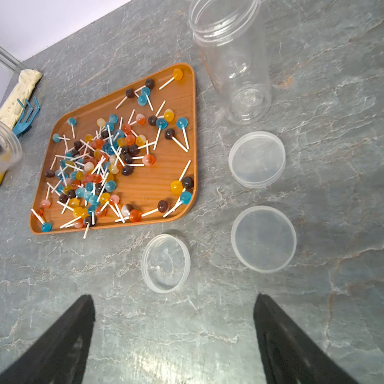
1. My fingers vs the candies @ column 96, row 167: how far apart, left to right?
11.9 cm to the left
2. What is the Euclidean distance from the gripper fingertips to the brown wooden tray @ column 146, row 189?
approximately 19.8 cm
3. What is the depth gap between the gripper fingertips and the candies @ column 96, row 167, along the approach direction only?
approximately 24.5 cm
